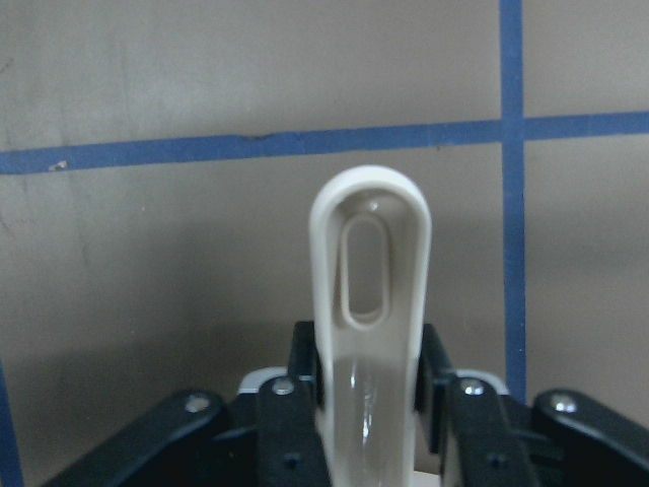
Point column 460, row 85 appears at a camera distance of 0.20 m.
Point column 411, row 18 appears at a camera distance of 0.19 m.
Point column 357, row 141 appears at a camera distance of 0.20 m.
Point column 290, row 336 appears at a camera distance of 0.21 m.
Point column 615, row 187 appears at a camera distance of 0.21 m.
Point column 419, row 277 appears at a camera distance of 0.15 m.
